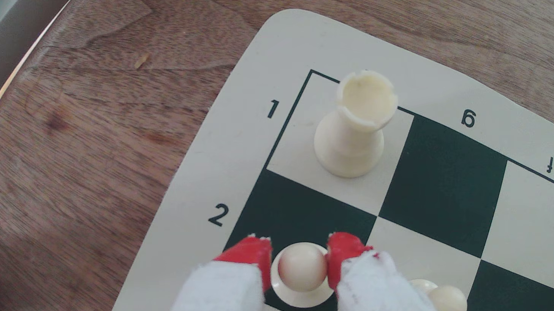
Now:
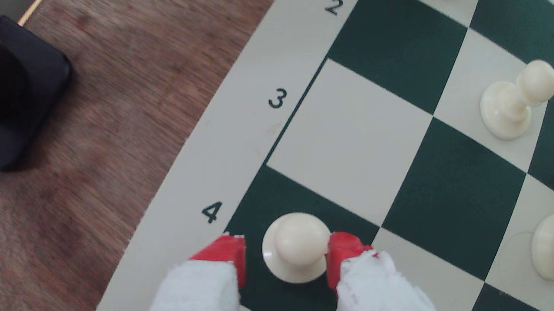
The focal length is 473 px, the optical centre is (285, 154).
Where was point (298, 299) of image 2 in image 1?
out of view
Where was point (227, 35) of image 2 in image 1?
[113, 253]
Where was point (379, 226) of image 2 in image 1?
out of view
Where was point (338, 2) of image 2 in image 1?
[224, 208]
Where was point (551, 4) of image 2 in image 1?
[490, 153]
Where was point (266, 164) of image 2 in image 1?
out of view
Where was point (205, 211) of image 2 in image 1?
out of view
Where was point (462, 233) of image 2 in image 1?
out of view
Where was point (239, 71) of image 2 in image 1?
[128, 295]
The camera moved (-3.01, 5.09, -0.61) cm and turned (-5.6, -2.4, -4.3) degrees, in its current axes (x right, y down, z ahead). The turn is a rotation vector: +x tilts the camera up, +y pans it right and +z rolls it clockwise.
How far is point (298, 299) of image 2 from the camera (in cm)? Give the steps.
Same point in image 1: out of view, so can't triangulate
Depth ≈ 12.2 cm
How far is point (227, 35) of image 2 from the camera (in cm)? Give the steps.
Same point in image 1: (113, 253)
Lens distortion: too large to triangulate
Depth ≈ 14.3 cm
